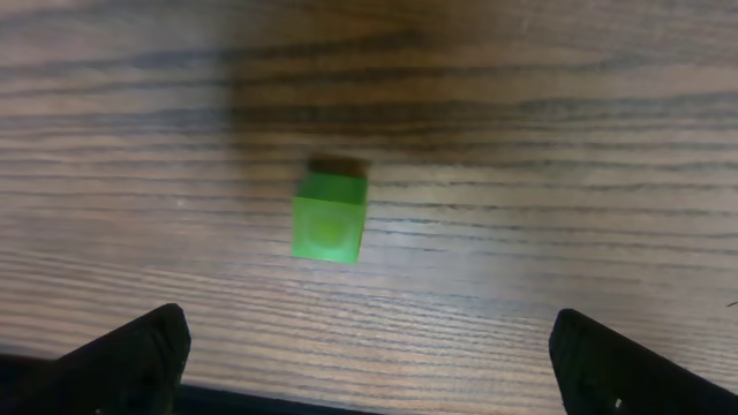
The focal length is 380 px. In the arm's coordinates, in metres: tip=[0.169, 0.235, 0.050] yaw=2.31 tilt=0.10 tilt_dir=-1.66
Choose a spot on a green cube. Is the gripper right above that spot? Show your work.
Green cube: pixel (329, 201)
Going straight down, the gripper lands at: (382, 216)
Gap right in the picture ≈ -0.018 m
Gap up in the picture ≈ 0.017 m
Picture right, in the arm's axes = (cos(yaw), sin(yaw)) = (cos(2.31), sin(2.31)) = (-0.674, 0.739)
Picture up, in the arm's axes = (-sin(yaw), cos(yaw)) = (-0.739, -0.674)
Move = gap right × picture right + gap up × picture up = -0.018 × (-0.674, 0.739) + 0.017 × (-0.739, -0.674) = (0.000, -0.025) m
Target = tip + move = (0.169, 0.235) + (0.000, -0.025) = (0.169, 0.210) m
Length of the move = √(0.000² + (-0.025)²) = 0.025 m
Lined up (within 0.02 m)? 0.025 ≥ 0.02, so no
